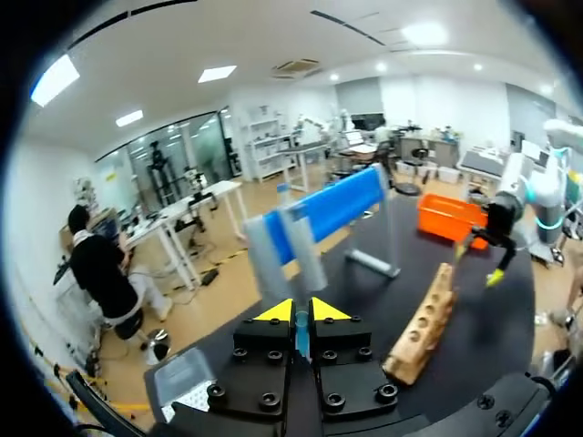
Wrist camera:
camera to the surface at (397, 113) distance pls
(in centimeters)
about 416.9 cm
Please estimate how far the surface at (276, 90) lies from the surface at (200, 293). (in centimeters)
about 493.4 cm
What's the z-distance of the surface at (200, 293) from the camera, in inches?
about 61.2 in
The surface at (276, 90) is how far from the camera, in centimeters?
about 410.5 cm
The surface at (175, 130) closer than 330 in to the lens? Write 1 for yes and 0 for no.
1
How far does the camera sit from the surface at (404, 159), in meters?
about 3.480 m
